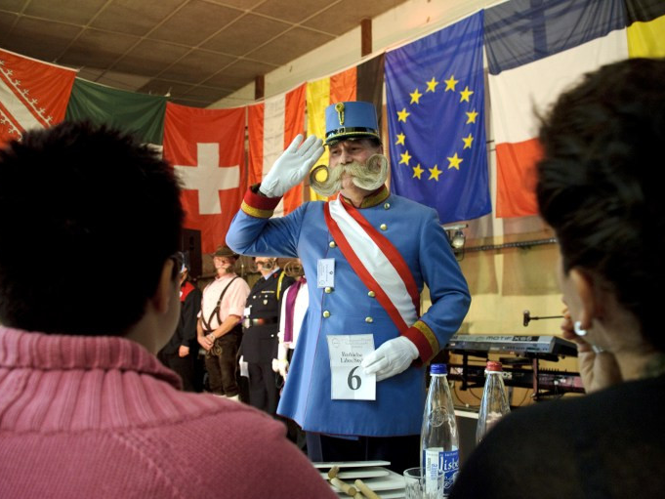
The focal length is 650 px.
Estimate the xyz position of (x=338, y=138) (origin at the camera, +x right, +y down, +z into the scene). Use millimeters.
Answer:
(20, -383, 2248)

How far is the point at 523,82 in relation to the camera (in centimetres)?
511

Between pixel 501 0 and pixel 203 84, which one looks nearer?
pixel 501 0

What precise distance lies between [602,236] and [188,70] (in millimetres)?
8902

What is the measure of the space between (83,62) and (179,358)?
14.3 ft

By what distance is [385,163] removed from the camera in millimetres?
2184

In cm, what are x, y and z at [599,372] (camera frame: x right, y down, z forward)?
(34, 16, 82)

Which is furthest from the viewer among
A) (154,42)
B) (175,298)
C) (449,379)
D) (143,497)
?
(154,42)

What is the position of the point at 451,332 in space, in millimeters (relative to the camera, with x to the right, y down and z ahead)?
(369, 257, 2012)

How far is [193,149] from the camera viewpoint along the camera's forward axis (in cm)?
797

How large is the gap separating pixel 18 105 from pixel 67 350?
6.77 meters

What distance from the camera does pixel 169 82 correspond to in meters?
9.28

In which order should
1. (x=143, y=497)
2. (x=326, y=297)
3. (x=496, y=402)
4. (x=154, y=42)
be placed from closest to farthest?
1. (x=143, y=497)
2. (x=496, y=402)
3. (x=326, y=297)
4. (x=154, y=42)

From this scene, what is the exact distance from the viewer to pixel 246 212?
220 centimetres

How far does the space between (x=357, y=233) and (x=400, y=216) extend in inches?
6.0

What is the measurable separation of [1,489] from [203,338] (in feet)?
20.4

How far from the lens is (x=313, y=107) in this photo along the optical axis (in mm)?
6919

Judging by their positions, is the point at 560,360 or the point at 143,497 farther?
the point at 560,360

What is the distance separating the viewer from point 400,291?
2051 mm

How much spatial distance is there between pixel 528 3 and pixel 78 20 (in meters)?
5.08

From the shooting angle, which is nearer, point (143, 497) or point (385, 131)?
point (143, 497)

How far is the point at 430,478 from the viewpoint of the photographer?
119cm

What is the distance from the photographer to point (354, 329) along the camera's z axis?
203cm
